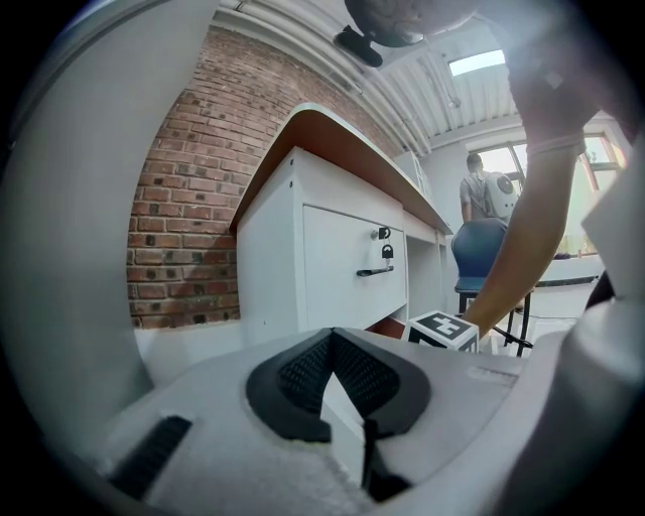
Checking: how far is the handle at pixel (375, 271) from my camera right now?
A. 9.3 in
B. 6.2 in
A.
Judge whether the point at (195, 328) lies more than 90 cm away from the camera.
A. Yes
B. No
B.
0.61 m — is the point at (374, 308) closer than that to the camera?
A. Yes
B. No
A.
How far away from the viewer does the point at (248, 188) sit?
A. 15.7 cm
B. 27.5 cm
B.
